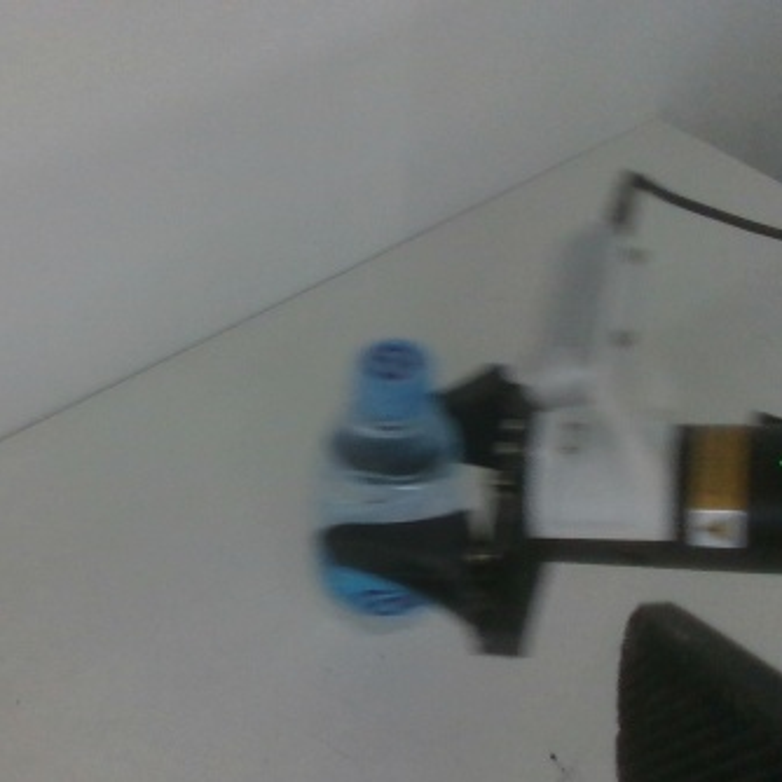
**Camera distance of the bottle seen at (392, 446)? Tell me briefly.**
Estimated at 42.6 centimeters.

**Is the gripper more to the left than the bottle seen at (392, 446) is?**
yep

